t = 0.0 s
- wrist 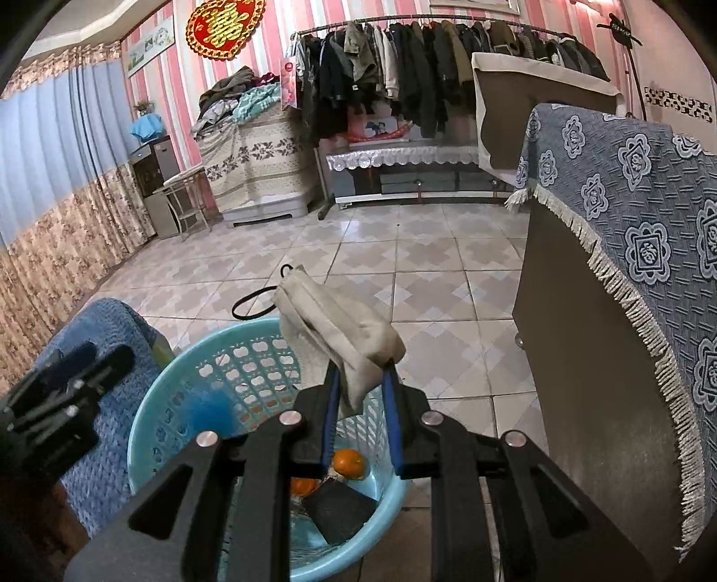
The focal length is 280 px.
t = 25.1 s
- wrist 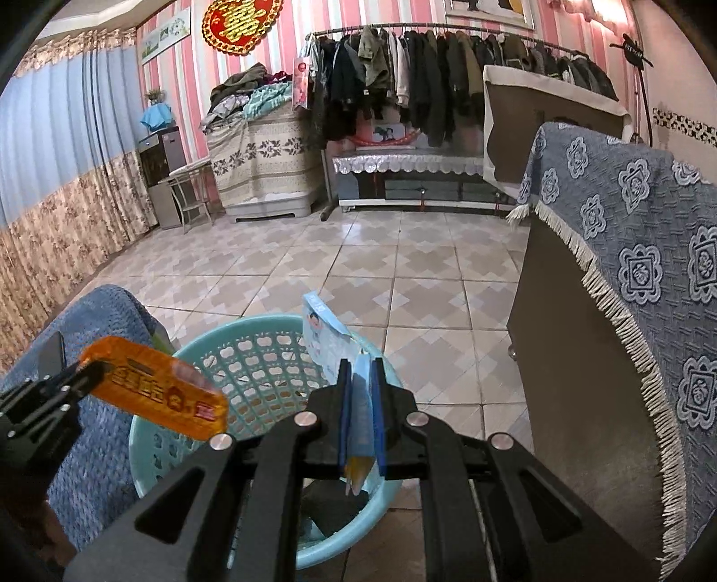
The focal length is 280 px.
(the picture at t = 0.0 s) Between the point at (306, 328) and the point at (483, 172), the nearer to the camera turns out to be the point at (306, 328).
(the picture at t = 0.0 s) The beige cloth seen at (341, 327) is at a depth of 12 centimetres.
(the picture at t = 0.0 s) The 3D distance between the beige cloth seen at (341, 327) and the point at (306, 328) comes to 2 centimetres.
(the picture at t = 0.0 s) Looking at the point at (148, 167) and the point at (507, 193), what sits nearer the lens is the point at (507, 193).
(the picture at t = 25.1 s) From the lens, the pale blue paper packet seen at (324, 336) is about 19 centimetres away.
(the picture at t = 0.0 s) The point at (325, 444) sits 7 centimetres from the camera.
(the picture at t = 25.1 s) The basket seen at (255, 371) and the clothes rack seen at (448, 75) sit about 174 centimetres from each other.
